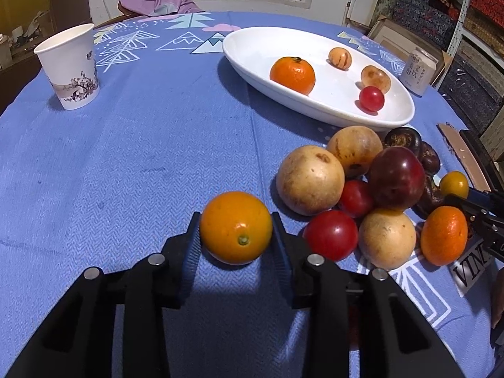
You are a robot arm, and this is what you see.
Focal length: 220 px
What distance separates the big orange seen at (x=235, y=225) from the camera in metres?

Roughly 0.093 m from the viewpoint.

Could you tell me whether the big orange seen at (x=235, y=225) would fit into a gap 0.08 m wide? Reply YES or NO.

YES.

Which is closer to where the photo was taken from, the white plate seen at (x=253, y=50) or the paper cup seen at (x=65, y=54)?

The closer one is the paper cup.

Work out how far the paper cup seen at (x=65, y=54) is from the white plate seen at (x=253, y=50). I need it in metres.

Roughly 0.235 m in a straight line.

